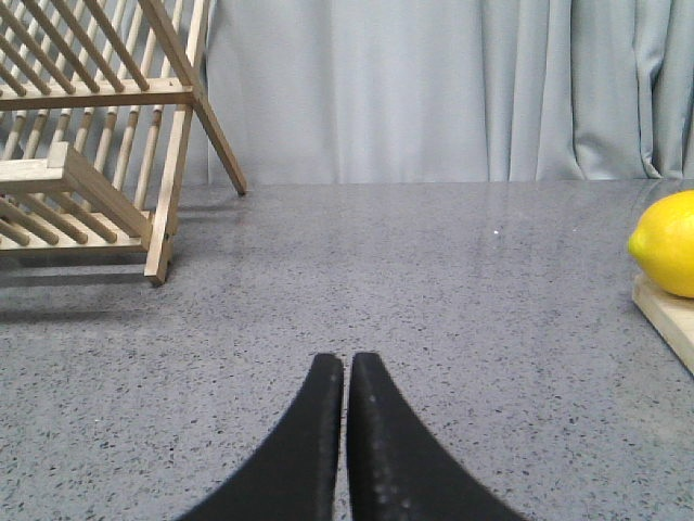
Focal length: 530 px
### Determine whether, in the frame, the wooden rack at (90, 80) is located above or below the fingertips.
The wooden rack at (90, 80) appears above the fingertips in the frame.

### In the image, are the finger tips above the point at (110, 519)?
Yes.

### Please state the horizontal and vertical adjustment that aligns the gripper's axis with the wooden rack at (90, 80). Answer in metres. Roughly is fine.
You'd move 0.21 m left and 0.04 m up.

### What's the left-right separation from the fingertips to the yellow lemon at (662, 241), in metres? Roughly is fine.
Roughly 0.18 m right.

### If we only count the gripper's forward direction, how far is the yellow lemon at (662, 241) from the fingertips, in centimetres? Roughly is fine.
18 cm ahead.

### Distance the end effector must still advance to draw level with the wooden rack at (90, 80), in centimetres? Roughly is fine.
Estimated 39 cm.

